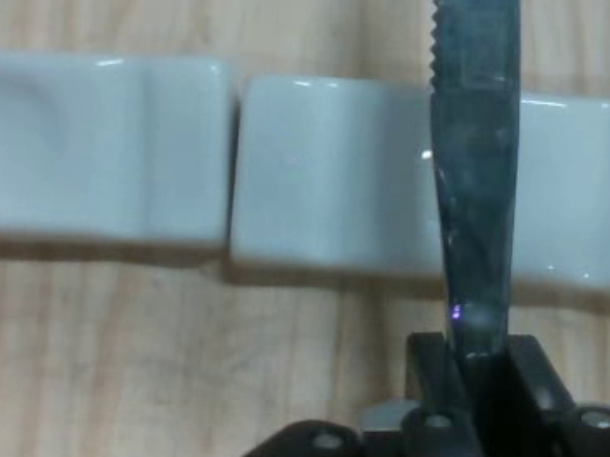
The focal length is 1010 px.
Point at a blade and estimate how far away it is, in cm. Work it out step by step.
Pixel: (476, 36)
Edges: (432, 83), (520, 83)
Span in pixels = 520 − 432 = 88 px
Real span ≈ 1.5 cm
Depth = focal length × real span / span in pixels = 1010 × 1.5 / 88 = 17.2 cm
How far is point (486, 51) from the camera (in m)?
0.172
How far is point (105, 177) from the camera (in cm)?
24.6
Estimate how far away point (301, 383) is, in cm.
25.2
